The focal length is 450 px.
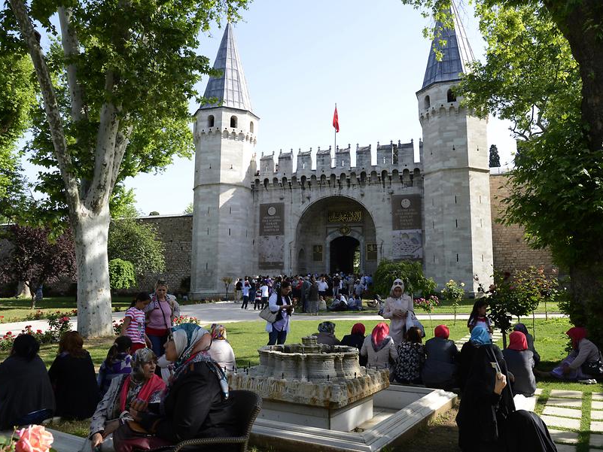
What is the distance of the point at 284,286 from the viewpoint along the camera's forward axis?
7453 millimetres

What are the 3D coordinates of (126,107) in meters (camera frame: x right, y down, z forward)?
(-3.62, -2.45, 9.27)

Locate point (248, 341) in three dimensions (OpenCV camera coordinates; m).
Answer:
(-1.13, 2.50, 9.65)

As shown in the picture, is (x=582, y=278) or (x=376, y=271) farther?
(x=376, y=271)

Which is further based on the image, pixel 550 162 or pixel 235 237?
pixel 235 237

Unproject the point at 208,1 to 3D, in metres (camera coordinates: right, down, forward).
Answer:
(-2.20, -5.31, 10.57)

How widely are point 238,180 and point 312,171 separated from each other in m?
4.45

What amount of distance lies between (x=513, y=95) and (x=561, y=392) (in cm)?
1163

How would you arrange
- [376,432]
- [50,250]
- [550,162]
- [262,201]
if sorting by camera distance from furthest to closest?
[262,201]
[50,250]
[550,162]
[376,432]

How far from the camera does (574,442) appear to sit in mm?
3785

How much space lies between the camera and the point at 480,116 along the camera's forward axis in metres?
16.2

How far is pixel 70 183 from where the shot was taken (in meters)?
9.40

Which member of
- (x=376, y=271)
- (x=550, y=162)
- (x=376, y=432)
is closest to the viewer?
(x=376, y=432)

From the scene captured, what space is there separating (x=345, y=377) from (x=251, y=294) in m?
16.2

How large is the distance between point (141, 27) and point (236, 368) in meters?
7.75

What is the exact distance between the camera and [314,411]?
401 cm

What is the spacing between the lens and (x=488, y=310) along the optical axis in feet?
24.3

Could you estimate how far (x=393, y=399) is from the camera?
16.9 ft

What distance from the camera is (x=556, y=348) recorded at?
8283 millimetres

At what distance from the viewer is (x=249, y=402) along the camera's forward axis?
2.75m

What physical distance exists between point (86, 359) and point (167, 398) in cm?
245

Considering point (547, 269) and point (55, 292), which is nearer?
point (547, 269)

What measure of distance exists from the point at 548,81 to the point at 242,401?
14434 mm
